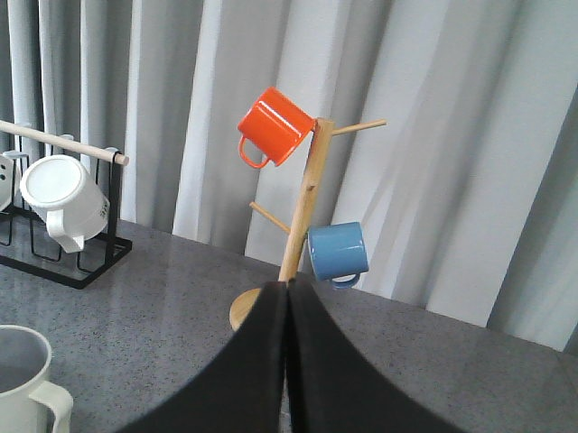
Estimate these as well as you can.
the spot at (17, 90) distance to camera ... 30 in
Euclidean distance the spot at (17, 90) to the spot at (434, 400) ... 31 in
camera-to-spot at (58, 414) distance ... 14 in
the spot at (369, 359) observed depth ... 23 in
the spot at (434, 400) vs the spot at (433, 303) farther ... The spot at (433, 303)
